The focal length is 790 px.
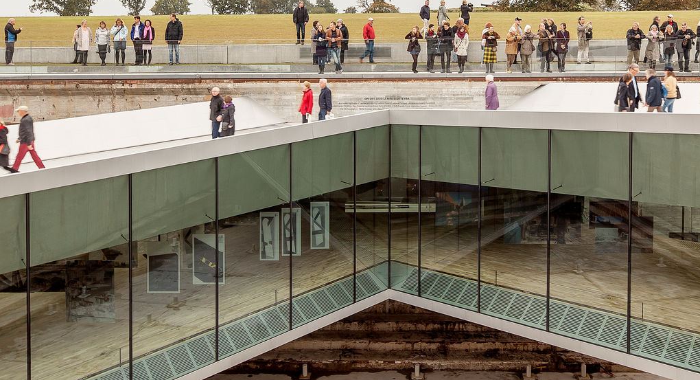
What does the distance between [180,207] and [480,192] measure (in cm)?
668

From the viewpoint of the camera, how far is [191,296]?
1578 centimetres

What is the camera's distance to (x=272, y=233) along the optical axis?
17.1 meters

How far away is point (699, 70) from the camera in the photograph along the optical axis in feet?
74.6

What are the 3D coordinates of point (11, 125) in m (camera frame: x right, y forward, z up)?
(-9.85, 24.66, 1.88)

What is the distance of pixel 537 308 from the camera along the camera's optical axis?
16776 millimetres

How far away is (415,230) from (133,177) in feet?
23.4

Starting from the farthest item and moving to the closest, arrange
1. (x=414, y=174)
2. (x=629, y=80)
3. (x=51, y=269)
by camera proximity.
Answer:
1. (x=414, y=174)
2. (x=629, y=80)
3. (x=51, y=269)

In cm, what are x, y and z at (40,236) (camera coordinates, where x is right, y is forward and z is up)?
(-489, 1332, -74)

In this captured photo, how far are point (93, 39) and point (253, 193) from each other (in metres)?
26.9

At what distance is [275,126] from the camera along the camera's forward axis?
22.8 metres

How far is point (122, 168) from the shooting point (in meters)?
14.2

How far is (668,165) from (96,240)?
1026 cm

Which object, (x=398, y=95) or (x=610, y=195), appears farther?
(x=398, y=95)

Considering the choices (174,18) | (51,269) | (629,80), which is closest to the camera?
(51,269)

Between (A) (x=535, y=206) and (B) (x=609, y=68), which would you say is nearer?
(A) (x=535, y=206)

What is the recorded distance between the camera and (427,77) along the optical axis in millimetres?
24499

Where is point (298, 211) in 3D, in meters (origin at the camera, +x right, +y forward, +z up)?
(-1.11, 17.71, -0.49)

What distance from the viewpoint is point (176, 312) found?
51.0 feet

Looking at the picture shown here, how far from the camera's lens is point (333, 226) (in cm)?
1850

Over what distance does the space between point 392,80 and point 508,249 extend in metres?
9.06

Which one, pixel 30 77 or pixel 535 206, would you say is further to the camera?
pixel 30 77

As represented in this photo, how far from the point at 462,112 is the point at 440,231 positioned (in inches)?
112
